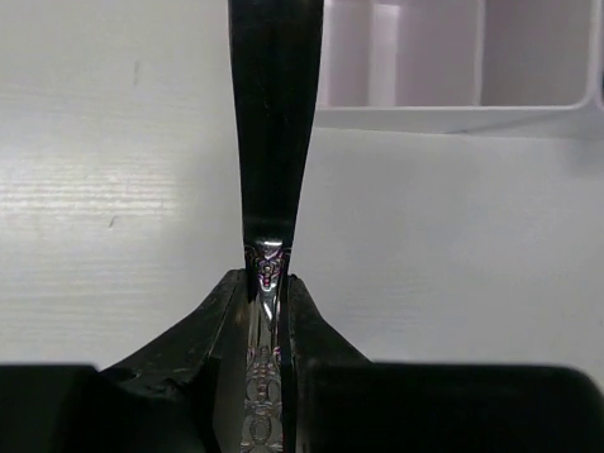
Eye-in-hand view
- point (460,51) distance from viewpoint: 26.7 cm.
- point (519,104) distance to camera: 25.9 cm.
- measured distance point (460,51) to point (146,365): 24.6 cm.
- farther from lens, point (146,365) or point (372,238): Point (372,238).
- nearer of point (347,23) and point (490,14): Point (490,14).
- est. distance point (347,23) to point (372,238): 15.1 cm.
